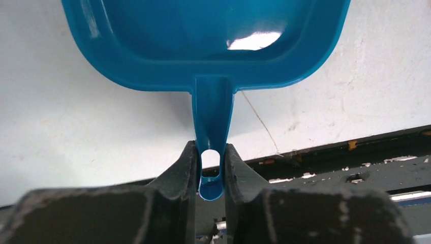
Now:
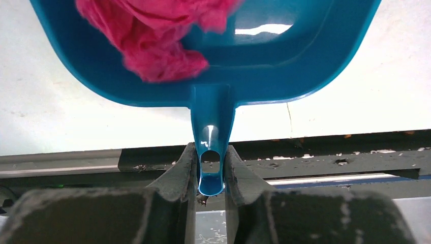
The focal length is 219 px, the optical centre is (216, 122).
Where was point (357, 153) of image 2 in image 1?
[367, 164]
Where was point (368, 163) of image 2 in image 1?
[390, 178]
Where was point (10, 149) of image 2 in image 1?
[17, 197]
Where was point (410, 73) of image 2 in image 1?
[375, 59]
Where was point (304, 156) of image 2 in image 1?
[304, 176]
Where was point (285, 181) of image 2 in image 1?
hidden
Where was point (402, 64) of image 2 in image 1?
[361, 51]
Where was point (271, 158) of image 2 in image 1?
[267, 183]
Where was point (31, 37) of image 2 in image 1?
[20, 85]
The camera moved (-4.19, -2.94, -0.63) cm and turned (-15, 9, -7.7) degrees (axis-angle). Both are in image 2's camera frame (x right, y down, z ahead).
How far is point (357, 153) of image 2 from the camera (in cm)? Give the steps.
Same point in image 1: (367, 164)
Lens distortion: small
With the camera's turn undone = (367, 164) rotated by (15, -9, 7.7) degrees = (316, 121)
Disparity in x = 316 - 357 = -41 px
Pixels from centre = 316 - 216 = 100 px
Depth = (focal length * move right - pixels from centre * move ahead) / disparity = (219 * (-4.19) - 100 * (-0.63)) / (-41) = (-917.61 - (-63)) / (-41) = -854.61 / (-41) = 20.8 cm
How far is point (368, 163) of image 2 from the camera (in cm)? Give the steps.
Same point in image 1: (390, 178)
Lens distortion: small
With the camera's turn undone = (390, 178) rotated by (15, -9, 7.7) degrees = (330, 135)
Disparity in x = 330 - 368 = -38 px
Pixels from centre = 330 - 216 = 114 px
Depth = (focal length * move right - pixels from centre * move ahead) / disparity = (219 * (-4.19) - 114 * (-0.63)) / (-38) = (-917.61 - (-71.82)) / (-38) = -845.79 / (-38) = 22.3 cm
